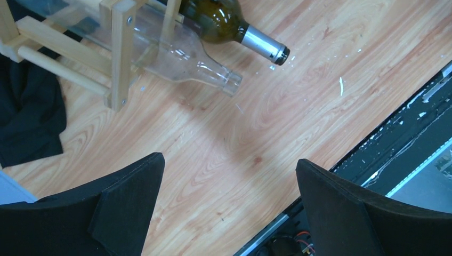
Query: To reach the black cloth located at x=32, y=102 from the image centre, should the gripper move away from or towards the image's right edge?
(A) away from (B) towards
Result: A
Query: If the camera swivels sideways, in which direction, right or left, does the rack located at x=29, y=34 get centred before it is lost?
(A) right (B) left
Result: B
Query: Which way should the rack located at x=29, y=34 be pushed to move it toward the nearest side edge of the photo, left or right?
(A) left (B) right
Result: A
